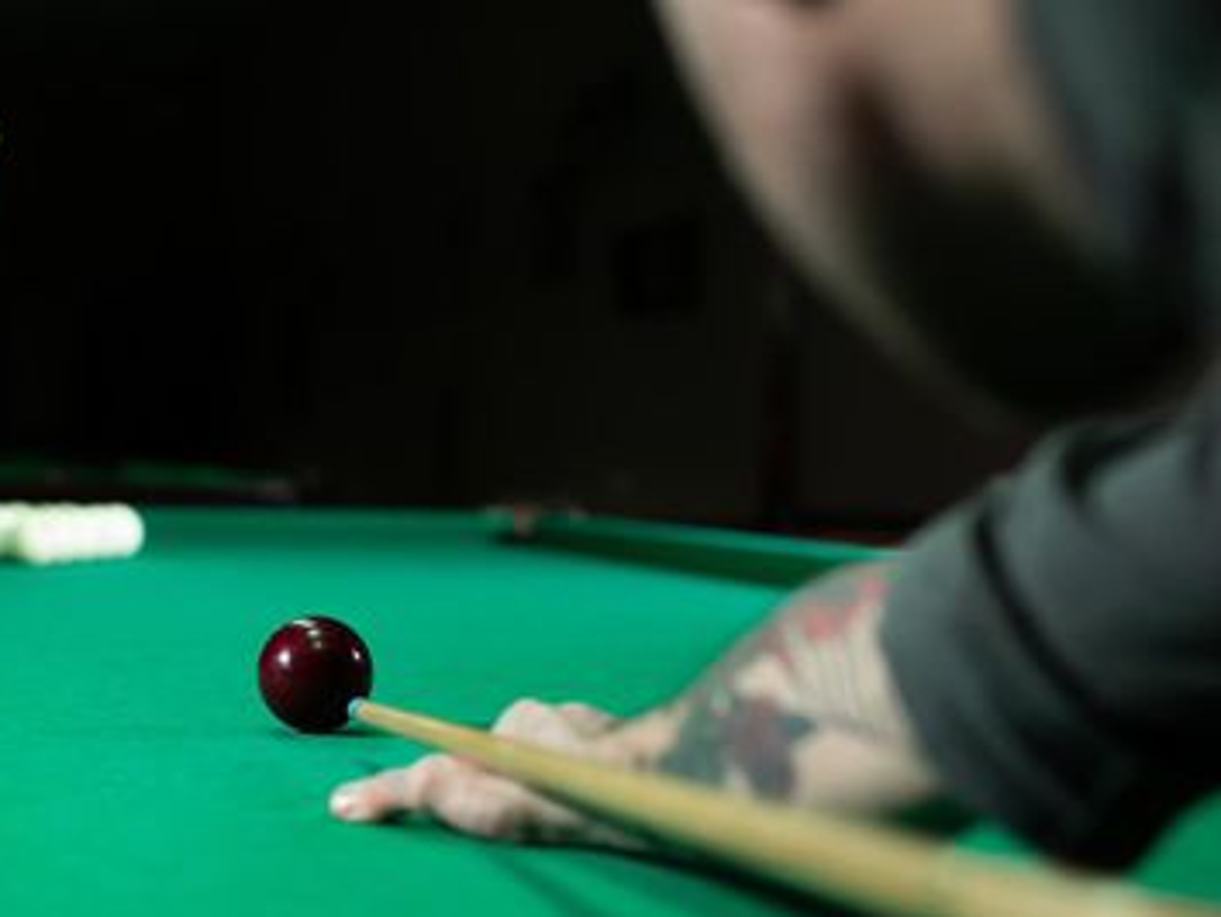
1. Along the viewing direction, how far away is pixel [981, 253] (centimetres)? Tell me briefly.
130cm.
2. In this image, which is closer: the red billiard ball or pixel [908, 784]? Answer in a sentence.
Pixel [908, 784] is nearer the lens.
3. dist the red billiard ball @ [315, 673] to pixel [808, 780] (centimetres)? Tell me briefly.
About 49cm, straight-line.
